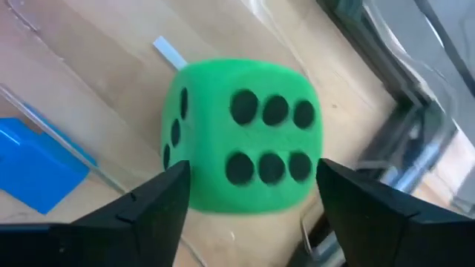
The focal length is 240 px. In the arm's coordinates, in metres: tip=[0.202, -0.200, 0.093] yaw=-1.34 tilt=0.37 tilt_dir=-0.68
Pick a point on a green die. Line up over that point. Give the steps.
Green die: at (241, 133)
Where the gripper would land: (252, 168)
Gap right in the picture ~ -0.005 m
Gap up in the picture ~ 0.017 m
Picture right, in the arm's axes = (cos(yaw), sin(yaw)) = (cos(-1.34), sin(-1.34)) = (0.229, -0.973)
Picture up, in the arm's axes = (-sin(yaw), cos(yaw)) = (0.973, 0.229)
Move = gap right * picture right + gap up * picture up = -0.005 * (0.229, -0.973) + 0.017 * (0.973, 0.229) = (0.015, 0.009) m
Target = tip + move = (0.202, -0.200) + (0.015, 0.009) = (0.217, -0.191) m
Length of the move = sqrt(0.015**2 + 0.009**2) = 0.017 m
Lined up before the move (within 0.02 m)? 0.017 < 0.02, so yes
